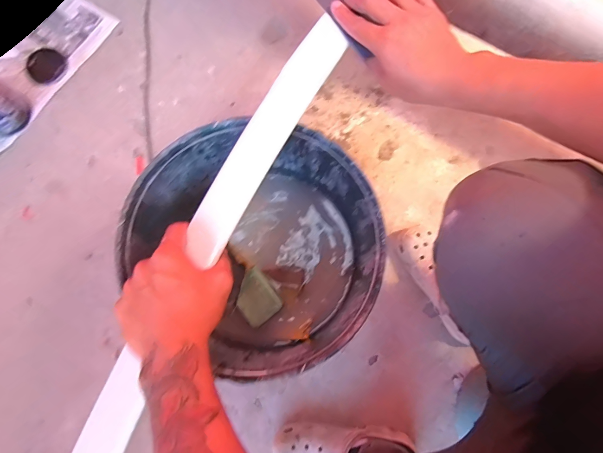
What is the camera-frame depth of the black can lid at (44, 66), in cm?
80.1
